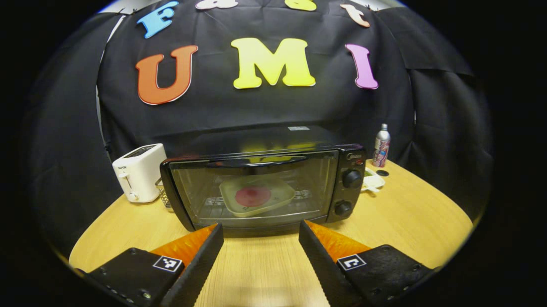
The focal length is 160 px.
The distance separating the toaster at (139, 172) and the bottle at (381, 145) is roughly 75 cm.
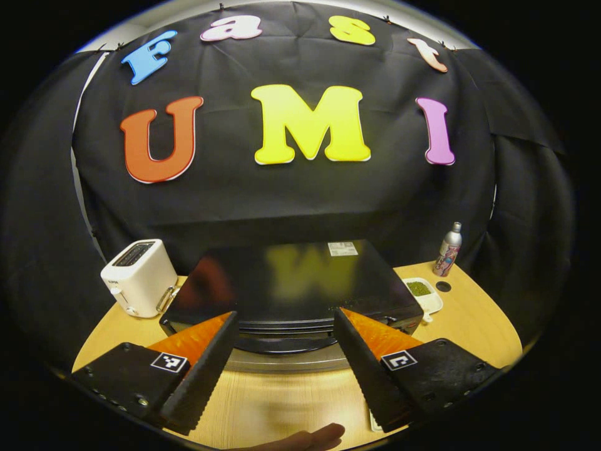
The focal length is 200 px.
The distance separating the slim bottle at (449, 249) and the white toaster at (140, 277) is roughly 73 cm.
